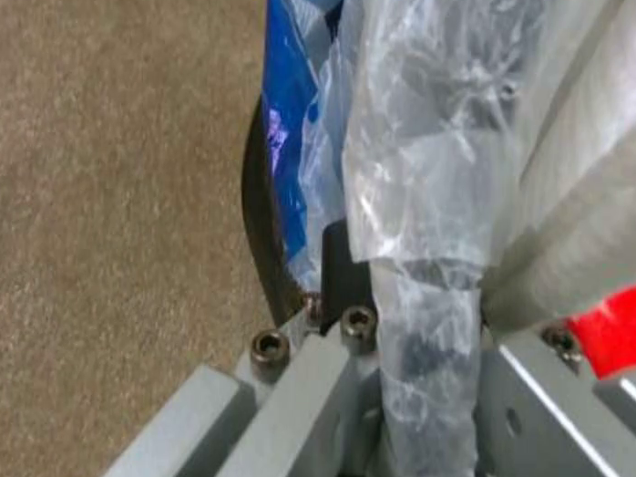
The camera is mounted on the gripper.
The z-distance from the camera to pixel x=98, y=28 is 0.41 metres.
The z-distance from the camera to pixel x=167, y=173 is 0.40 metres.
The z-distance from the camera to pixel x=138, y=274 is 0.37 metres.
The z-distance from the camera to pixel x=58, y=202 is 0.37 metres.
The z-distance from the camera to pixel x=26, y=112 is 0.37 metres.
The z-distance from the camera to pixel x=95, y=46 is 0.41 metres.
